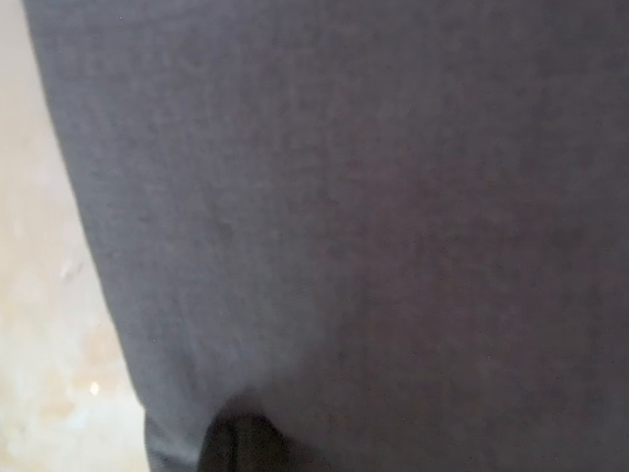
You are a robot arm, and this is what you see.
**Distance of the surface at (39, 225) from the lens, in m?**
approx. 0.093 meters

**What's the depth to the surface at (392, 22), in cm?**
approx. 6.5 centimeters

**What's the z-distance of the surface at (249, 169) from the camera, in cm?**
approx. 7.5 centimeters

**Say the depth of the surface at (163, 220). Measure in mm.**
approx. 81 millimeters

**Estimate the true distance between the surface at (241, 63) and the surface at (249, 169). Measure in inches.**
approx. 0.7 inches

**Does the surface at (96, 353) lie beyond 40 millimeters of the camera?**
yep

